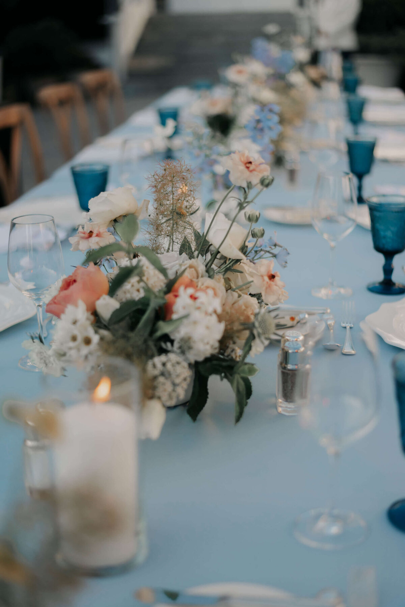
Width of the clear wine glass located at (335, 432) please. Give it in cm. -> 6.8 centimeters
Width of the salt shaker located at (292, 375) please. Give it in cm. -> 4.1 centimeters
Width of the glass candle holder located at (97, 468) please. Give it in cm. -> 7.8 centimeters
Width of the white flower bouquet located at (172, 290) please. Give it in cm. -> 34.1 centimeters
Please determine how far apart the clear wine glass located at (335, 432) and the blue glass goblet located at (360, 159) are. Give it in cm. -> 129.3 centimeters
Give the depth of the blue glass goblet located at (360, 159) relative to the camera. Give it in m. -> 2.150 meters
